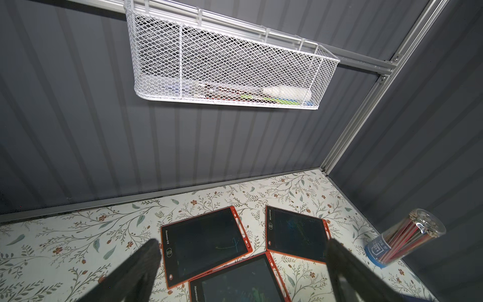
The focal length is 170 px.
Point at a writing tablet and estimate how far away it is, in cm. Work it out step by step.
Position in the image: (249, 280)
Endpoints: (199, 276), (281, 276)
Span in the image = 281 - 199 = 82 px
True span: about 20.7 cm
Distance from the camera = focal length * true span / span in the image = 170 * 20.7 / 82 = 42.9 cm
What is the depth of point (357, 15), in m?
0.441
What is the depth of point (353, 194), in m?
0.754
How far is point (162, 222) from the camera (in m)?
0.477
